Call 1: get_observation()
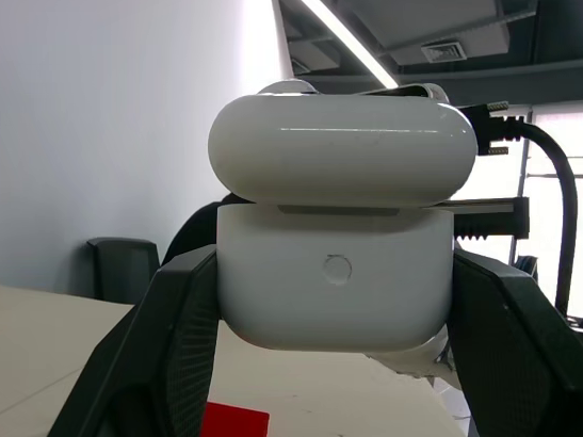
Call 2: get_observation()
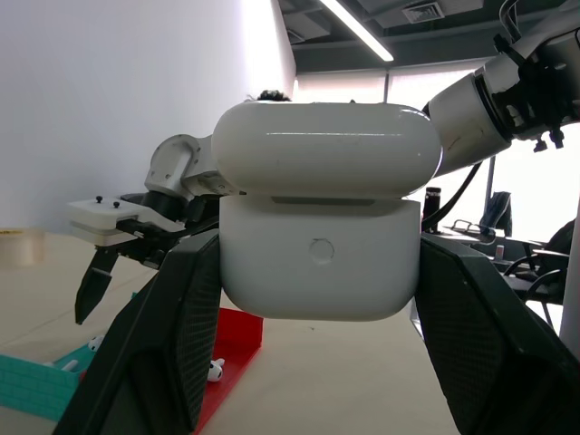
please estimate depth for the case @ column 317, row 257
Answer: approx. 3.4 inches
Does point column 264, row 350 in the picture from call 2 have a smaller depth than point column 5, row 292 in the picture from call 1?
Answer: yes
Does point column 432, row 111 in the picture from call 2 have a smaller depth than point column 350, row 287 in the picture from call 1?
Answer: no
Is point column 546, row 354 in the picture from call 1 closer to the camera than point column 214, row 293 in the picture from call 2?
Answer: yes
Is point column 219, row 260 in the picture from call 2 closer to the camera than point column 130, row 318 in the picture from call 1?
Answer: no
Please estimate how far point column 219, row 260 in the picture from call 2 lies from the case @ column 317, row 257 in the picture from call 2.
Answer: approx. 1.0 inches
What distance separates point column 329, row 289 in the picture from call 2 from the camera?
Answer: approx. 3.3 inches
